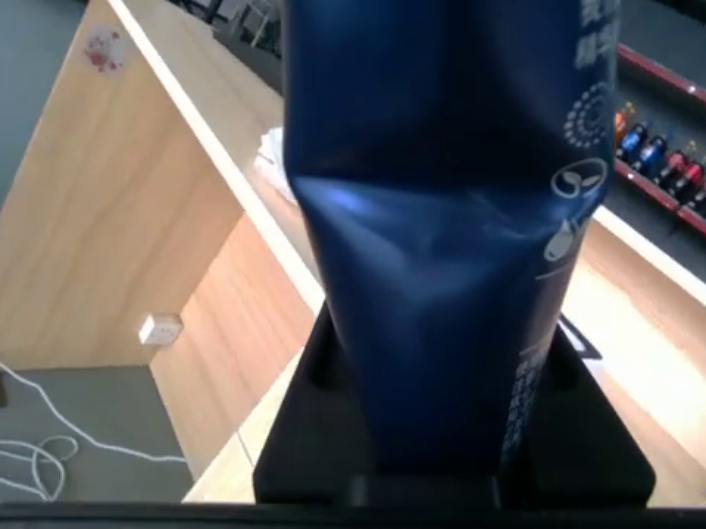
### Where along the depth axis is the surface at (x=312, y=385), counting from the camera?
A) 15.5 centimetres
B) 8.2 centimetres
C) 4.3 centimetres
B

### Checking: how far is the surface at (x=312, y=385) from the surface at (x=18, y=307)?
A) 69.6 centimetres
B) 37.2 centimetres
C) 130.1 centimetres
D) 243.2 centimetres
C

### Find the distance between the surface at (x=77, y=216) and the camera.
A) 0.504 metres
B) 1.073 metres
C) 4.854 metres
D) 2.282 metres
B

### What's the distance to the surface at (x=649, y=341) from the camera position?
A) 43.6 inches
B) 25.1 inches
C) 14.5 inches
B

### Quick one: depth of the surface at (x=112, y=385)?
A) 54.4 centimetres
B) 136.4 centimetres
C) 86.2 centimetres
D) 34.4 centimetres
B

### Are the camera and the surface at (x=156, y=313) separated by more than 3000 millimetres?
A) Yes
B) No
B

